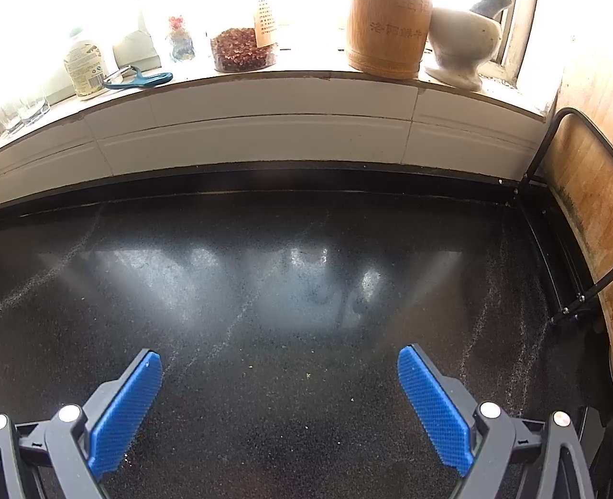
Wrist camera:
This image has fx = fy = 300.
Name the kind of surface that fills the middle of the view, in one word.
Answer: Countertop
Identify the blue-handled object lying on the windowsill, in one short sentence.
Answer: It looks like a pair of scissors.
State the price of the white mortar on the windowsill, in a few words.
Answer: Can't tell from the photo.
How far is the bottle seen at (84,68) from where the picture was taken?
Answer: Approximately 25.9 cm
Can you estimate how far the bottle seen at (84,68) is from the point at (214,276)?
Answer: Approximately 35.4 cm
